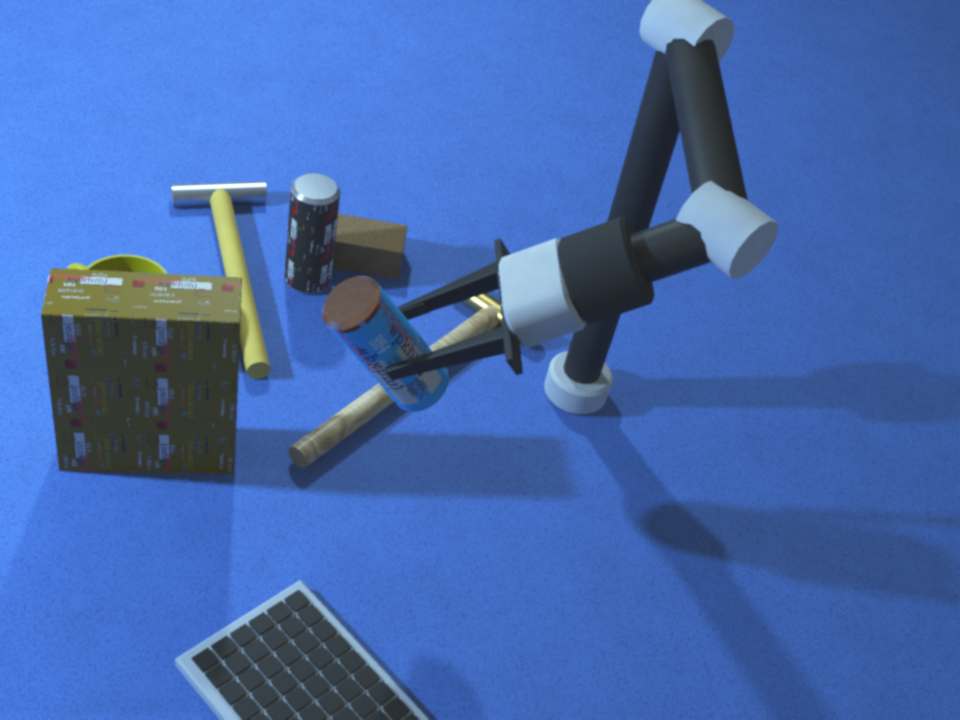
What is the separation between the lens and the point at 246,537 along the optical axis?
1.102m

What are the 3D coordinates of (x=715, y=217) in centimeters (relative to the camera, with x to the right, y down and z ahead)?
(17.7, -10.7, 89.6)

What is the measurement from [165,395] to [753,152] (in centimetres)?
100.0

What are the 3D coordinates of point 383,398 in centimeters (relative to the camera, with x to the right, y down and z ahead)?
(-9.9, 3.9, 122.6)

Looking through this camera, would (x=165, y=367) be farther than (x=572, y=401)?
No

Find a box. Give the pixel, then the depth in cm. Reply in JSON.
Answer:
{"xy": [369, 246], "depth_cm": 136.5}

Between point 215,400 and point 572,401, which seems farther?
point 572,401

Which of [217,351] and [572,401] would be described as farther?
[572,401]

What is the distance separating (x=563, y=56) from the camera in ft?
6.004

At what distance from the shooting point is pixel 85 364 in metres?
1.027

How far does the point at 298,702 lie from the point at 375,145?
82.6cm

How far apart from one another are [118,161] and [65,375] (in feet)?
1.669

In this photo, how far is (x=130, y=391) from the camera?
3.466 feet

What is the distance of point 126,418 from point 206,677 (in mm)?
249

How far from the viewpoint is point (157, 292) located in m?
1.023

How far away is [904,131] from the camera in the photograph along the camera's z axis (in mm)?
1842

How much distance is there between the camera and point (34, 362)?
3.972ft

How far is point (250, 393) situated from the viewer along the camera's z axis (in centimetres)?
123.0
